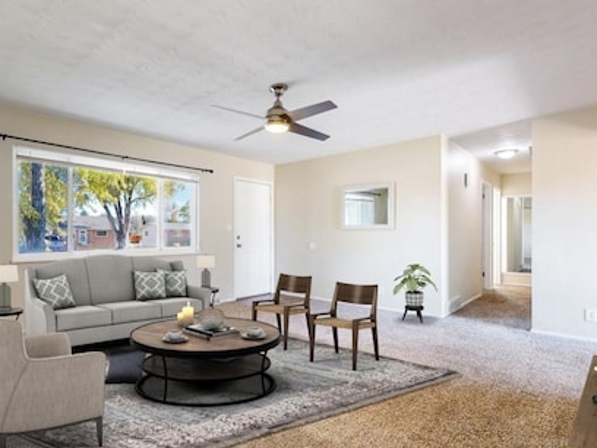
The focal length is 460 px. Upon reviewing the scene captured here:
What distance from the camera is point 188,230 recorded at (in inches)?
285

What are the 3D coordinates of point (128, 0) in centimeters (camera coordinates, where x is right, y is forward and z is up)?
(-107, 278, 140)

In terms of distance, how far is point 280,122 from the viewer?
4.06 meters

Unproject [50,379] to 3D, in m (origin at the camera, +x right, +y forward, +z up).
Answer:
(-1.35, 2.32, -0.85)

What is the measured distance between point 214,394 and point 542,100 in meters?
4.52

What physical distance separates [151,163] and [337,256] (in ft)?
11.5

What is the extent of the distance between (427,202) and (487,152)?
6.95ft

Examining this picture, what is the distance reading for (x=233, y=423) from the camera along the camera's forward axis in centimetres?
282

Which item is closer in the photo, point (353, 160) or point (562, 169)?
point (562, 169)

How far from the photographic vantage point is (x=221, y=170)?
306 inches

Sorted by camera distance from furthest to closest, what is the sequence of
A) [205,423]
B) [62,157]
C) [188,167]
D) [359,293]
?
[188,167], [62,157], [359,293], [205,423]

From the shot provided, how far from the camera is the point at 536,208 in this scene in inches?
232

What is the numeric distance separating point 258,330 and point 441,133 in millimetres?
4322

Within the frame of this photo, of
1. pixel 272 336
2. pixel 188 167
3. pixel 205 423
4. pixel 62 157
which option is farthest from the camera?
pixel 188 167

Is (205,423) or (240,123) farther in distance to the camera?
(240,123)

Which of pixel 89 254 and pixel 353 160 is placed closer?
pixel 89 254

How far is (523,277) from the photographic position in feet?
35.4

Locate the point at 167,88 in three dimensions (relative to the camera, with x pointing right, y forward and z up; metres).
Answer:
(-1.30, 4.42, 1.34)

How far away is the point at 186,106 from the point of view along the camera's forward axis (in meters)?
5.01

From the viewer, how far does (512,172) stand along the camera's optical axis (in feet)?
35.4

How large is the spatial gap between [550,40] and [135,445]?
402 centimetres

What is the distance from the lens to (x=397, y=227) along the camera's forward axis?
286 inches

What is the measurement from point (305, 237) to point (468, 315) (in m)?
3.00
